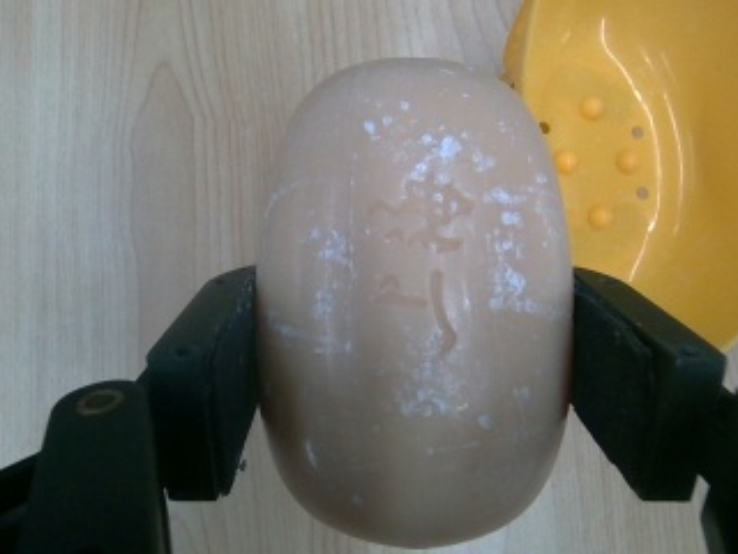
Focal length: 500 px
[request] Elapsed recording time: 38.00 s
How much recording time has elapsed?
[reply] 38.00 s
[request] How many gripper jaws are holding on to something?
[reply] Two gripper jaws are holding on.
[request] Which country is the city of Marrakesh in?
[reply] Morocco
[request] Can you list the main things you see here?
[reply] A rounded pinkish-beige bar, black gripper jaws, a yellow plastic dish, and a wooden surface
[request] How far do you reckon the pinkish soap bar @ (413, 301) is from the yellow dish @ (679, 148) in centimetres? Return JSON.
[reply] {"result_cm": 13.0}
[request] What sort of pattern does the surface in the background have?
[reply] Wood grain
